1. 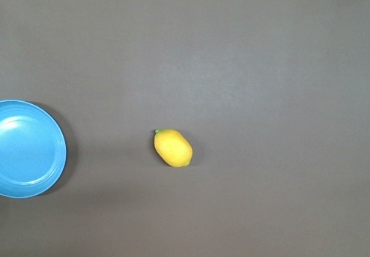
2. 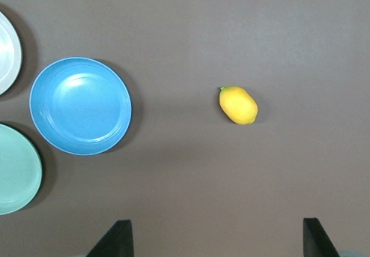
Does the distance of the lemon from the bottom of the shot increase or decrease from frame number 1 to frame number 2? Increase.
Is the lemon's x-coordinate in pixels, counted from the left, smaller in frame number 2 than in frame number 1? No.
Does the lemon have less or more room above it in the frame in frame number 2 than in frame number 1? Less.
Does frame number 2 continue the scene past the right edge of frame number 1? No.
